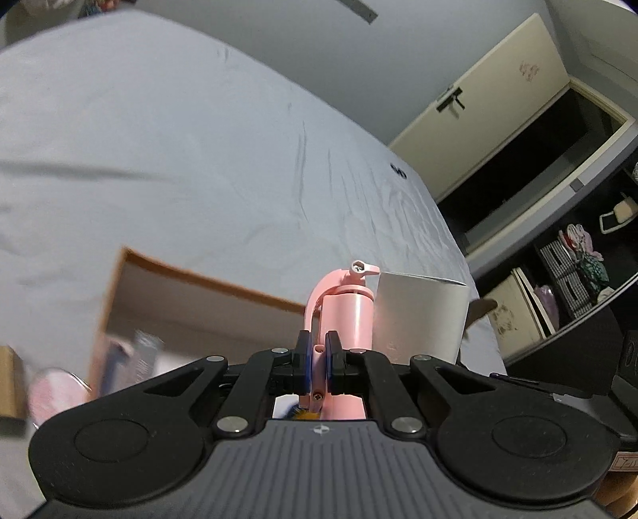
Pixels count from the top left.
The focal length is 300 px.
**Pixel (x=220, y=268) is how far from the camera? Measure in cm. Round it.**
33 centimeters

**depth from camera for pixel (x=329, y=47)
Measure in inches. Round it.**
44 inches

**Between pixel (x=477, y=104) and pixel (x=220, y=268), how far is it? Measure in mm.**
1627 millimeters

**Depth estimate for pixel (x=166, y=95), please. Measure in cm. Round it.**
41 centimeters

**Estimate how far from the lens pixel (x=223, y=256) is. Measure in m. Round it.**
0.34 meters

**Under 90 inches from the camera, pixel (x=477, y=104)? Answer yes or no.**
Yes

